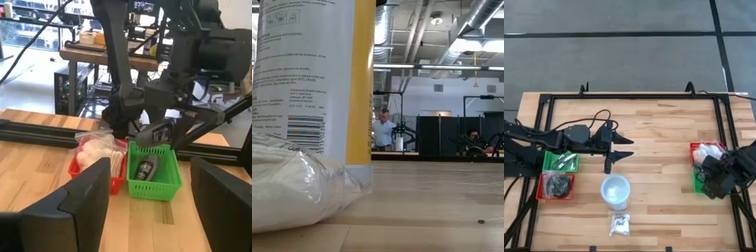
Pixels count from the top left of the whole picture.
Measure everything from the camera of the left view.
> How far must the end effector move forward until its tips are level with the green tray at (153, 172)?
33.2 cm
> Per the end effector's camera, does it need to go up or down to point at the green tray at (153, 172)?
down
